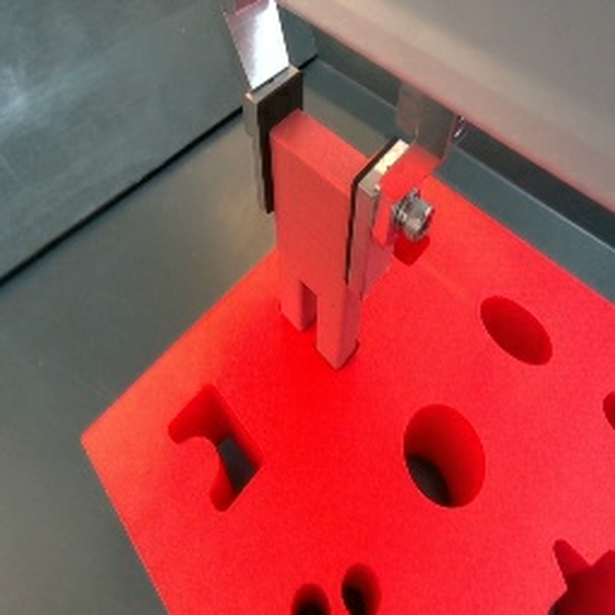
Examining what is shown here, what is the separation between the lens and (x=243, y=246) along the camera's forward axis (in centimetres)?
28.9

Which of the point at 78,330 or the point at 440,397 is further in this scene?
the point at 78,330

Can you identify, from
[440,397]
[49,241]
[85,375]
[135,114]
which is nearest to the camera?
[440,397]

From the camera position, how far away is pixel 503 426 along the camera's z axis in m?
0.170

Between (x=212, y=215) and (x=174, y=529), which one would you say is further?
(x=212, y=215)

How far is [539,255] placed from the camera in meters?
0.215

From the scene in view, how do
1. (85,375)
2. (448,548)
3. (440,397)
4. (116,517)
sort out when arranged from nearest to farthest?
(448,548) → (440,397) → (116,517) → (85,375)

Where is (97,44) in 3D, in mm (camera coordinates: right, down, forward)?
(-167, -162, 305)

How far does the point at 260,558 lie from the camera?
0.148m

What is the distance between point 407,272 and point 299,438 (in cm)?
9.5

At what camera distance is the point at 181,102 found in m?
0.337

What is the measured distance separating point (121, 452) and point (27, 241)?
18.9 cm

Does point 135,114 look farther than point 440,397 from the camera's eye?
Yes

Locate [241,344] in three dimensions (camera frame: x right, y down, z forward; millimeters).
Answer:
(-30, 14, 193)

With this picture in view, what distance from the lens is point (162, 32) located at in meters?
0.330

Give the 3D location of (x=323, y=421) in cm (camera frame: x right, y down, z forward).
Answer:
(1.0, 4.0, 17.3)

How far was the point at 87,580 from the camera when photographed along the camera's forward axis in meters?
0.190

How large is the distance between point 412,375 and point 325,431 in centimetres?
4.8

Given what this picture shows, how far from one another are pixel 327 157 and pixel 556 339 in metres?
0.147

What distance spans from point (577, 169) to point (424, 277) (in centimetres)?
14.7

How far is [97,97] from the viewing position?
0.304 m

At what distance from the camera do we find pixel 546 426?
170mm

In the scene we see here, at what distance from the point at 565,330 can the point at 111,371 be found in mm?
267
